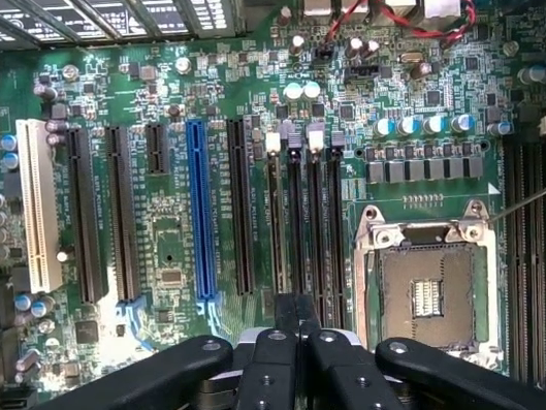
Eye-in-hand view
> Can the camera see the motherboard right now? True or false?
True.
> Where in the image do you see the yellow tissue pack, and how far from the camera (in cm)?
This photo doesn't show any yellow tissue pack.
